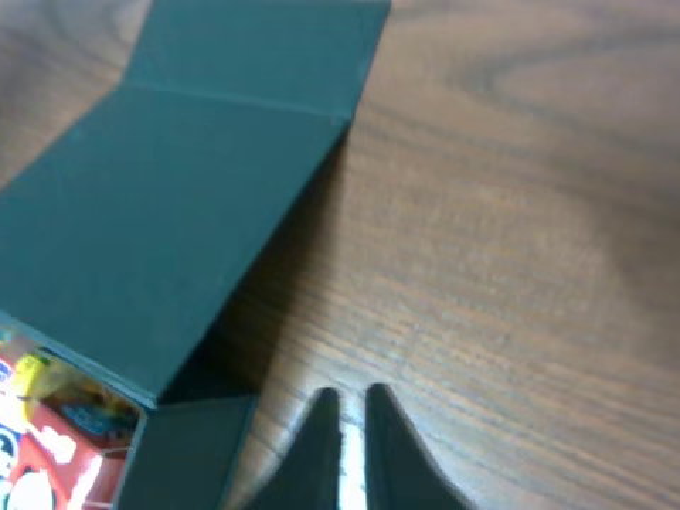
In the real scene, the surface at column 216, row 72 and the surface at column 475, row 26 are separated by 6.8 inches, point to point.
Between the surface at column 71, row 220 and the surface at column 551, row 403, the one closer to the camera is the surface at column 551, row 403.
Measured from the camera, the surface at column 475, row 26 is 9.8 inches away.
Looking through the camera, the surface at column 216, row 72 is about 12.4 inches away.
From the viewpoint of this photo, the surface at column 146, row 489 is 7.5 inches away.
